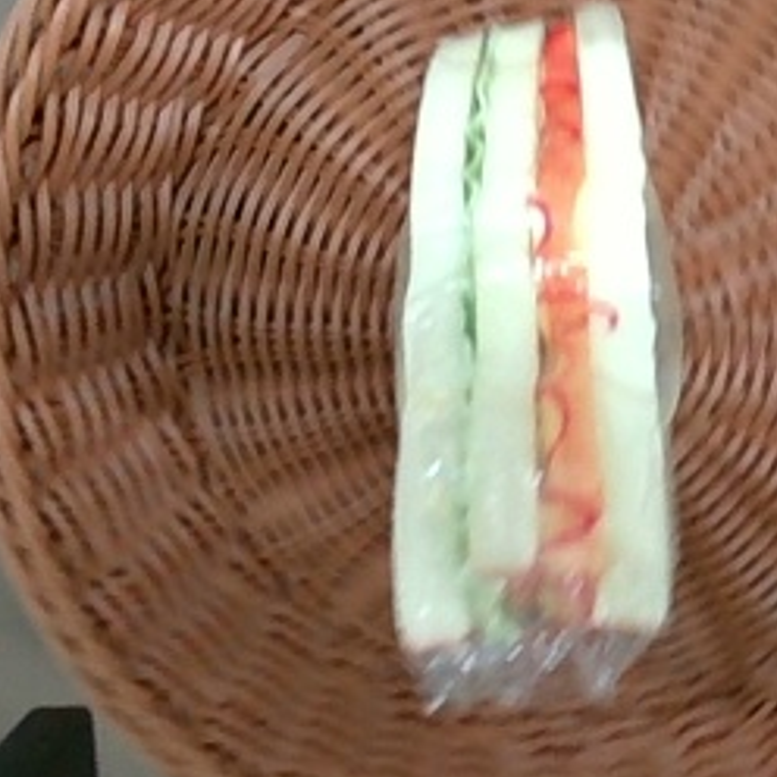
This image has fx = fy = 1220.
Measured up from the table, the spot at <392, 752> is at 0.03 metres.
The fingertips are 0.17 metres off the table.
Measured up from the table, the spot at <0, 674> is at 0.00 metres.
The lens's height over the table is 0.33 metres.
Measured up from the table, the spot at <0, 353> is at 0.05 metres.
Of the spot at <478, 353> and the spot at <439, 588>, the spot at <439, 588> is higher.
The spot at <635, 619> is 0.13 metres above the table.
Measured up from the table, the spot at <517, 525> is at 0.12 metres.
